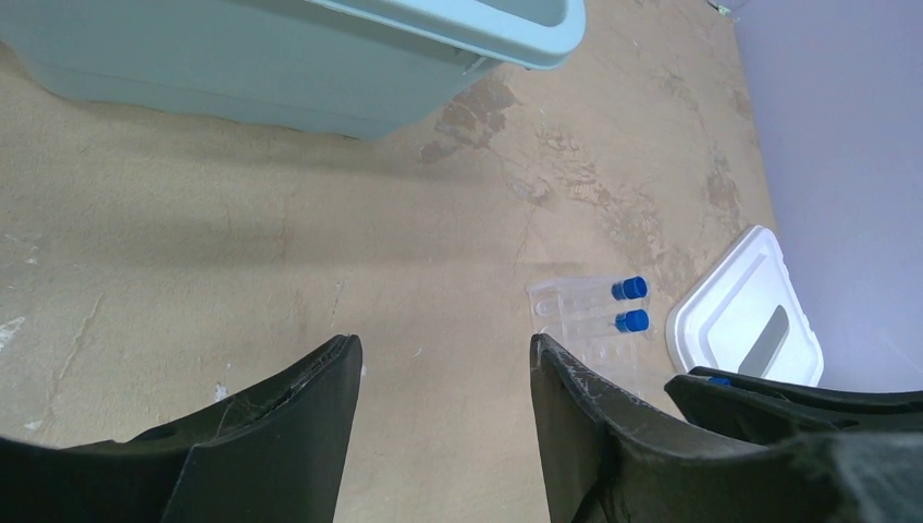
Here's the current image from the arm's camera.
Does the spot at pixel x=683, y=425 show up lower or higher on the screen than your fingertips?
lower
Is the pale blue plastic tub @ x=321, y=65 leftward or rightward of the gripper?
left
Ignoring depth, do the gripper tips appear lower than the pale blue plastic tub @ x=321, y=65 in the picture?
yes
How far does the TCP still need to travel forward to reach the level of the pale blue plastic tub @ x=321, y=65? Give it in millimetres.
103
